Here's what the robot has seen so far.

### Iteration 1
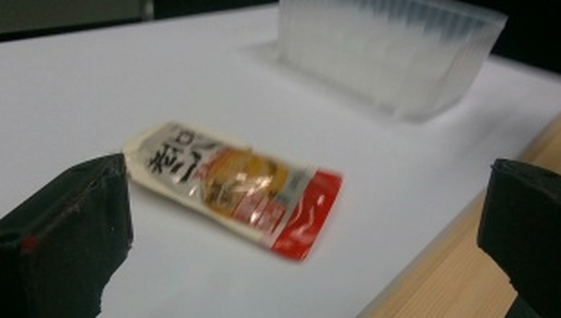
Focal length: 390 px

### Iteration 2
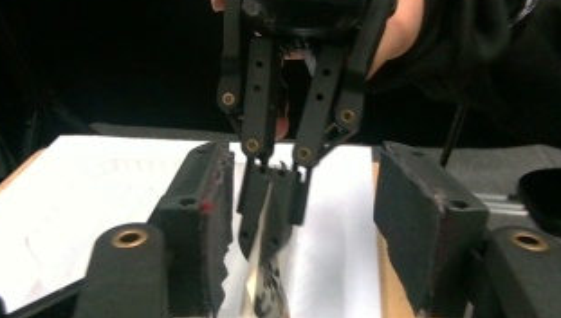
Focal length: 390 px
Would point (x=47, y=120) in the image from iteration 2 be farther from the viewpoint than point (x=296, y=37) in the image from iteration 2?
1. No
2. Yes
2. Yes
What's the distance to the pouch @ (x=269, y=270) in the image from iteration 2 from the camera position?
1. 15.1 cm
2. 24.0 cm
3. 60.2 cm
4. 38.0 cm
1. 15.1 cm
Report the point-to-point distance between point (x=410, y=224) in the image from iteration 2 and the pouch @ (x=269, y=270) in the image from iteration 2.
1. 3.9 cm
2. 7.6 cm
2. 7.6 cm
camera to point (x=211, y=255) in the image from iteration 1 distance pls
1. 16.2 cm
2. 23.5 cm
2. 23.5 cm
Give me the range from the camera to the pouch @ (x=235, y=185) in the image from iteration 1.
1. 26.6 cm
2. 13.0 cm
1. 26.6 cm
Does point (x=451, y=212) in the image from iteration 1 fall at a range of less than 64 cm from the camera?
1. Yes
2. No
1. Yes
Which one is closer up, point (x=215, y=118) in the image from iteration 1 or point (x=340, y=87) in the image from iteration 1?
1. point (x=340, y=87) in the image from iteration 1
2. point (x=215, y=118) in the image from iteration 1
2. point (x=215, y=118) in the image from iteration 1
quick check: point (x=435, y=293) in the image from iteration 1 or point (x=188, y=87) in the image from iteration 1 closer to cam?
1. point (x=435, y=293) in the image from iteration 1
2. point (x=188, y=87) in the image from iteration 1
1. point (x=435, y=293) in the image from iteration 1
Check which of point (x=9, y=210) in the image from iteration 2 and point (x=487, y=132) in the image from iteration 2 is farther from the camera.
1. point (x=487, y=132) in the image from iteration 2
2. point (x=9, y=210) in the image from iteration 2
1. point (x=487, y=132) in the image from iteration 2
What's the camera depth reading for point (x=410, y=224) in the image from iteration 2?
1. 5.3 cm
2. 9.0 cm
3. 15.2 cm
2. 9.0 cm
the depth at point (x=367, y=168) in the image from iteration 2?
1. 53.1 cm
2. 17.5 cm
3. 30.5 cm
1. 53.1 cm
